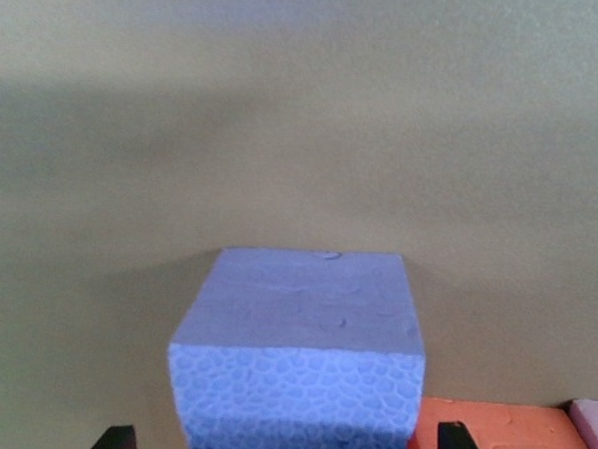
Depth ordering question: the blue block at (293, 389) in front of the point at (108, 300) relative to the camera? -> Yes
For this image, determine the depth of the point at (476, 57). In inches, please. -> Seen from the camera, the point at (476, 57) lies at a depth of 5.8 in.
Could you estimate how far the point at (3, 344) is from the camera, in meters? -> The point at (3, 344) is at a depth of 0.196 m.
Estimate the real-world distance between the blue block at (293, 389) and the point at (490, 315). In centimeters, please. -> Taking depth into account, the blue block at (293, 389) and the point at (490, 315) are 8.7 cm apart.
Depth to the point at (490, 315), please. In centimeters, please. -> The depth of the point at (490, 315) is 17.4 cm.
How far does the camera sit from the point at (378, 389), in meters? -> The point at (378, 389) sits 0.117 m from the camera.
